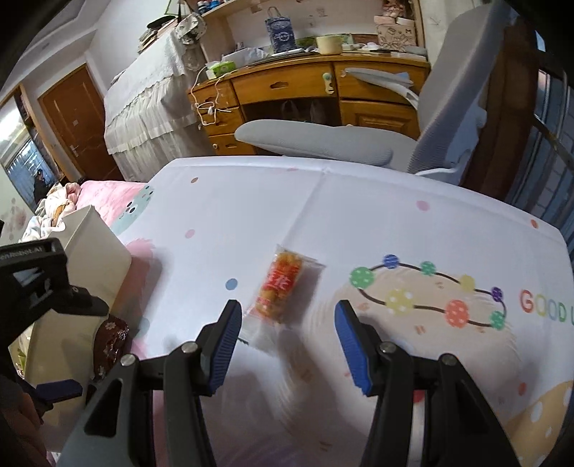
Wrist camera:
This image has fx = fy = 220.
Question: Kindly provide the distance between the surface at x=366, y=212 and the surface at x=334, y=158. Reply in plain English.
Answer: Just about 98mm.

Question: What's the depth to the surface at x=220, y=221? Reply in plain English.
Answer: 221mm or so.

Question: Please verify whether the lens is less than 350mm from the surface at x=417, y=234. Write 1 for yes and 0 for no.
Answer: 1

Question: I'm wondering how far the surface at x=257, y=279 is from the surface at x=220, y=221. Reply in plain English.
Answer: About 87mm apart.

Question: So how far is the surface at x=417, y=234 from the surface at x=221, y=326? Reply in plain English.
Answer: About 158mm.

